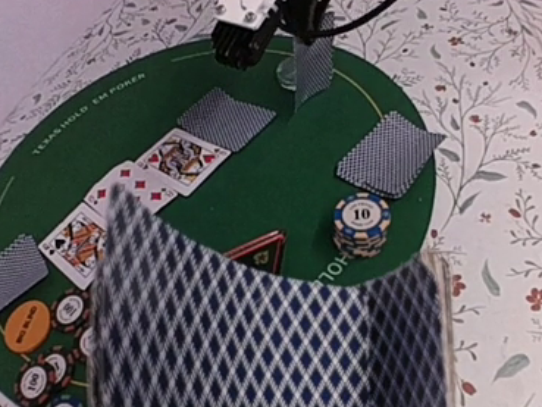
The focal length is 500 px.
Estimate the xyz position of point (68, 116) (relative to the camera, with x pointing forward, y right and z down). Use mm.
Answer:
(578, -249, -108)

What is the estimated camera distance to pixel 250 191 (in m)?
0.430

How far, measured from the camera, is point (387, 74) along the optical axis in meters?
0.509

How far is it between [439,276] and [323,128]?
0.399 metres

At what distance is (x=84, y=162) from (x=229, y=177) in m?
0.175

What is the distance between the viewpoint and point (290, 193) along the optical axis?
1.375 ft

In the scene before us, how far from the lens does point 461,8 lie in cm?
58.4

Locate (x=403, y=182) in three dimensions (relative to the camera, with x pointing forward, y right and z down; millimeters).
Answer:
(394, 106, -17)

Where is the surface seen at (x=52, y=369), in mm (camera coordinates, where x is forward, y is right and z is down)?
(348, -172, 122)

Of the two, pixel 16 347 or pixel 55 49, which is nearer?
pixel 16 347

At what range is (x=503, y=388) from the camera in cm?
27.7

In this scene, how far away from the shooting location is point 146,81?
0.586 m

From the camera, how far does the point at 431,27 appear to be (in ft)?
1.837

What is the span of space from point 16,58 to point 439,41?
0.552 m

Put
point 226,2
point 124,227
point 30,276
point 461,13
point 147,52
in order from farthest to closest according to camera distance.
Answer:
1. point 147,52
2. point 461,13
3. point 30,276
4. point 226,2
5. point 124,227

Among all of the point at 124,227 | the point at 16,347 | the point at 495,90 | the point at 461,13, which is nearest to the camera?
the point at 124,227

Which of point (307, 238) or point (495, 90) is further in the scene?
point (495, 90)

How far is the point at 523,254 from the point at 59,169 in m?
0.457

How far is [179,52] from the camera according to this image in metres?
0.617

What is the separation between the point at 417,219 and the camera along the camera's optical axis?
376mm

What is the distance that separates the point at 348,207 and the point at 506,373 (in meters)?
0.160

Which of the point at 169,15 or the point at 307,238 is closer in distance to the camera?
the point at 307,238

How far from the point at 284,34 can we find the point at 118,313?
0.587m
